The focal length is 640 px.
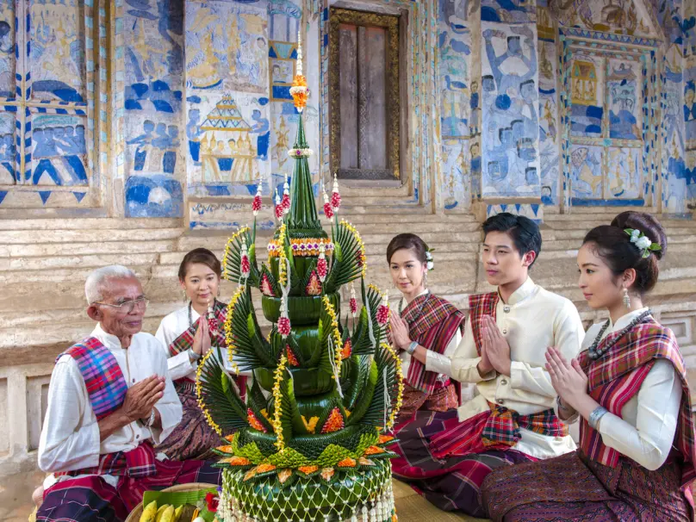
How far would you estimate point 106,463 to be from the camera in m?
2.55

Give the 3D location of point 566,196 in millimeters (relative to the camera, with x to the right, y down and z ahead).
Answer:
(2388, -702, 7035)

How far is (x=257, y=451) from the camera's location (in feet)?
6.58

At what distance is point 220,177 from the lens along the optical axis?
5.12 meters

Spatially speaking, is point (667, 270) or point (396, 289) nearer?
point (396, 289)

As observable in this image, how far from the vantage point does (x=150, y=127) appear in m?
5.14

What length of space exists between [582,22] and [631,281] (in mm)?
5568

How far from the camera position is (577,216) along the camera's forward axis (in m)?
6.93

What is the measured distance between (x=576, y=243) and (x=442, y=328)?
3288 mm

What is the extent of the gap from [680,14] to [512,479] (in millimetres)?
6945

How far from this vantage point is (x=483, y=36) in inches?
241

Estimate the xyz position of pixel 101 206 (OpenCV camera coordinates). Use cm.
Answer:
(-196, -43, 511)

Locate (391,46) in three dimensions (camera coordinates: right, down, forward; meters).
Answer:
(0.41, -2.04, 6.13)

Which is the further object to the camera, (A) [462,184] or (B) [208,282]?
(A) [462,184]

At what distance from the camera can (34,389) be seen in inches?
154

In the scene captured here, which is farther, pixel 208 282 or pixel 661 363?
pixel 208 282

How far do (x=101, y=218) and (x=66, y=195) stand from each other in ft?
1.08

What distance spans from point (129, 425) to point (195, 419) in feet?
2.51

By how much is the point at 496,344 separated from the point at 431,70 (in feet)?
12.4

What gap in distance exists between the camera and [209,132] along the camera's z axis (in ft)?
16.7

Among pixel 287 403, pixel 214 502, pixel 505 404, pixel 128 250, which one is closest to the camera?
pixel 287 403

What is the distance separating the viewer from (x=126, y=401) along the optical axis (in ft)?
8.31

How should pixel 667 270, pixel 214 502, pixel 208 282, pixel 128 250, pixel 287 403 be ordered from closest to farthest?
pixel 287 403, pixel 214 502, pixel 208 282, pixel 128 250, pixel 667 270
